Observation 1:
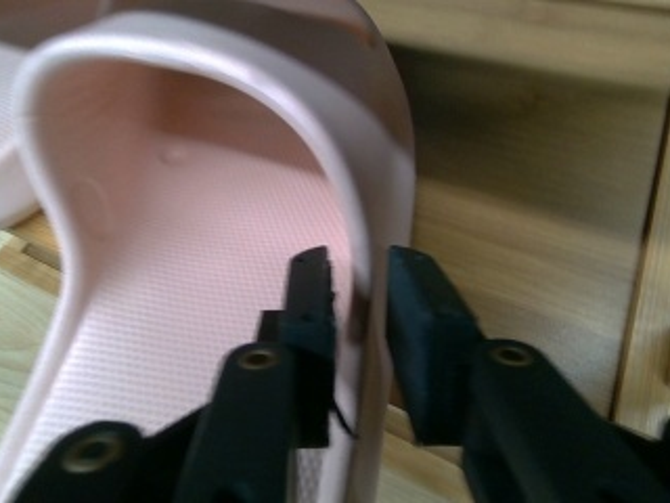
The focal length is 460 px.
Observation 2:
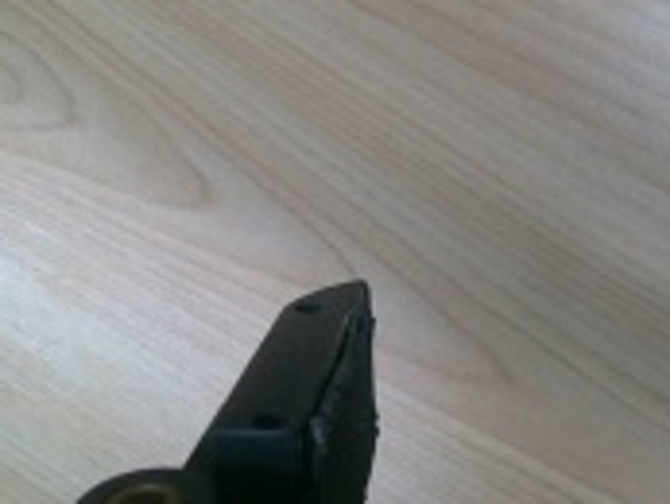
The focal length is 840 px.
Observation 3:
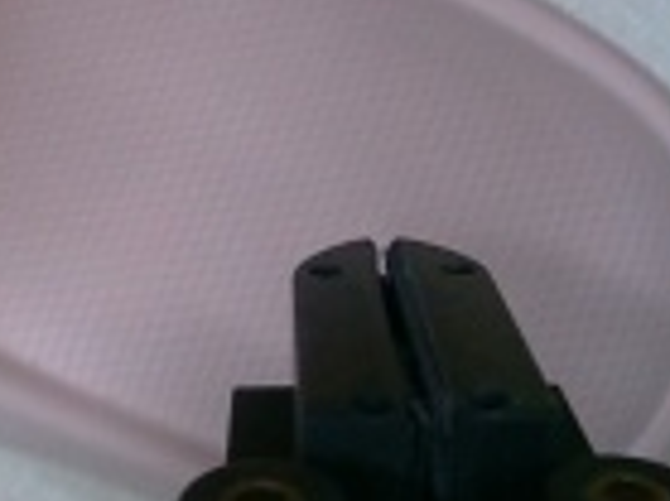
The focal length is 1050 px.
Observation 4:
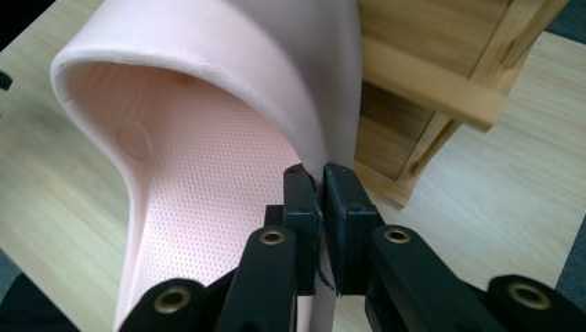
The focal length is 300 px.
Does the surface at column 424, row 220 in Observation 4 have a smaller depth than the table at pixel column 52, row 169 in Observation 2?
no
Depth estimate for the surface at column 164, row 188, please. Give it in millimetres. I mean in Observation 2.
~202mm
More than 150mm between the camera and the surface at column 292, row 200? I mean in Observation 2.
yes
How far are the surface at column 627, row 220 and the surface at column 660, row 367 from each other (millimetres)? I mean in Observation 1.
~51mm
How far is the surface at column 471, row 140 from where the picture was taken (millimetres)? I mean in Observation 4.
~342mm
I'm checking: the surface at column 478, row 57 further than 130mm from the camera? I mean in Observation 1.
yes
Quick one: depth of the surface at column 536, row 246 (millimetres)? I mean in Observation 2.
~183mm
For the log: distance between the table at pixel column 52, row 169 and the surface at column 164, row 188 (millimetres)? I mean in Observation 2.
~27mm
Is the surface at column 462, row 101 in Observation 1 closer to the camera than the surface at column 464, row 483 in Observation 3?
no
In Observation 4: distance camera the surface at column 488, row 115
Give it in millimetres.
~150mm
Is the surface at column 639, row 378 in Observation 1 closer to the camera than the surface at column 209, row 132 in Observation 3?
yes
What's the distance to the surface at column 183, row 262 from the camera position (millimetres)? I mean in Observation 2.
~200mm
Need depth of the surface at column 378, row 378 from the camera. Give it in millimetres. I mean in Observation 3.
~84mm
